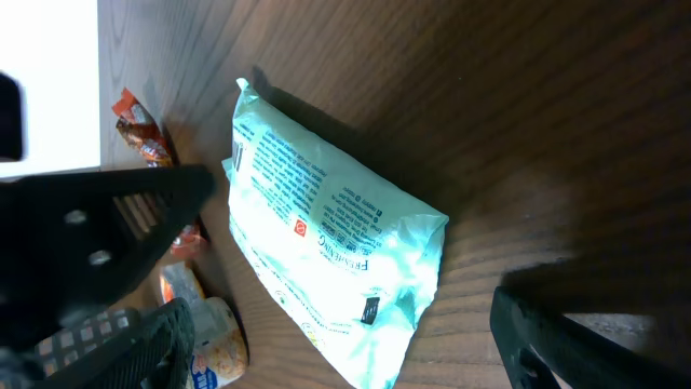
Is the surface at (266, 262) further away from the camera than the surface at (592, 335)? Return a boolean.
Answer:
True
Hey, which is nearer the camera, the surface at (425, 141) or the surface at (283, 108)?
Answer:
surface at (425, 141)
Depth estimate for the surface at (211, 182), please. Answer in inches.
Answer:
7.5
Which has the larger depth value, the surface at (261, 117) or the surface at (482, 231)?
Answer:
surface at (261, 117)
